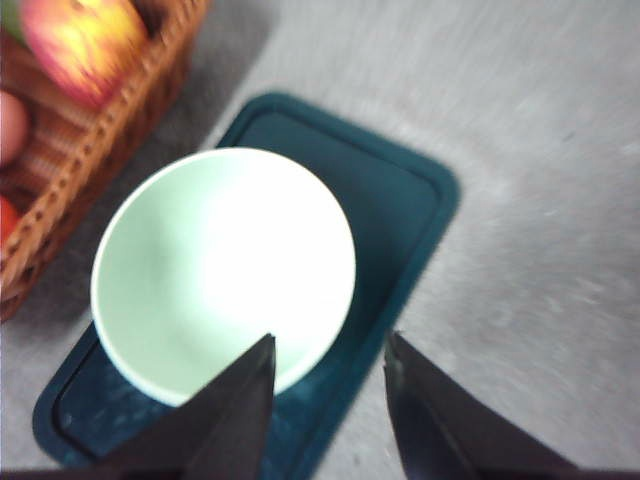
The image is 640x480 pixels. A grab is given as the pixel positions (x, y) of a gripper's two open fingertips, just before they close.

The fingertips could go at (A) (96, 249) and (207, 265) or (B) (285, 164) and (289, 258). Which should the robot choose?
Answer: A

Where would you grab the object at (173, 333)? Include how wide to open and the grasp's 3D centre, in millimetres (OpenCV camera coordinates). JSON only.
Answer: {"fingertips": [[256, 249], [317, 172]], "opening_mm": 59, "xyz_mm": [-24, -17, 263]}

